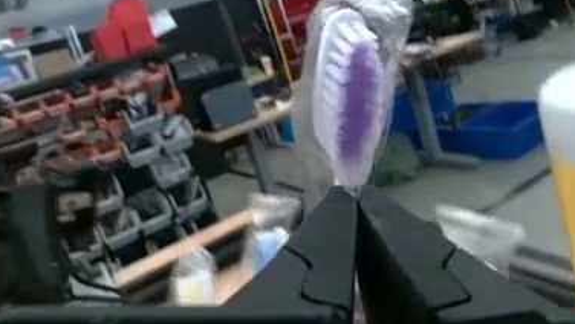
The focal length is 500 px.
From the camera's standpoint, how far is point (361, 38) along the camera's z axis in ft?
0.35

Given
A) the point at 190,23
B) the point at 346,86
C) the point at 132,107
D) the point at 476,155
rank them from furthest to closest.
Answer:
the point at 190,23 > the point at 476,155 > the point at 132,107 > the point at 346,86

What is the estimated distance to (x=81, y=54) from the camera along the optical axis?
2.21 meters

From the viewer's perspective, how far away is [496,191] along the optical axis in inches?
99.88

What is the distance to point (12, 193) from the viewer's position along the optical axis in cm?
30.3

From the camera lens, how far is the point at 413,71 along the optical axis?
9.805 feet

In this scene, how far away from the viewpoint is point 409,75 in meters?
3.01

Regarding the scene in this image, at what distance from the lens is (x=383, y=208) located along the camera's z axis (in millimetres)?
91

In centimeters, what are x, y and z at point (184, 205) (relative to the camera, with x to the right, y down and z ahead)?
(-46.4, 19.2, 228.0)

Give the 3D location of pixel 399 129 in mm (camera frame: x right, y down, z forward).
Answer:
(755, -224, 3296)

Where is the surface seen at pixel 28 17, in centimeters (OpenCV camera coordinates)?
(-224.6, -125.5, 425.4)

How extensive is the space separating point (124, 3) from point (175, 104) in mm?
485

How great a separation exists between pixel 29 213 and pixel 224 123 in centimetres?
200.1

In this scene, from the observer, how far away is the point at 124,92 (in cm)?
212.3

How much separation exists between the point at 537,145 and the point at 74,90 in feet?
8.26

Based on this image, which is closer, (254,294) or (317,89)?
(254,294)

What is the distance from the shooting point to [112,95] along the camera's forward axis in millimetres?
2108

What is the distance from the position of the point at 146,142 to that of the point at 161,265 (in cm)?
154.4

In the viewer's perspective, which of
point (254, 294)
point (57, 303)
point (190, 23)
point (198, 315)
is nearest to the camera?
point (198, 315)

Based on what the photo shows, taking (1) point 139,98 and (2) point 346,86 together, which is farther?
(1) point 139,98

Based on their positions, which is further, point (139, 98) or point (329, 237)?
point (139, 98)

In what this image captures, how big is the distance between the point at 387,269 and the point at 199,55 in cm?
495.5

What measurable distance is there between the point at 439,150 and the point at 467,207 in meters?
0.73
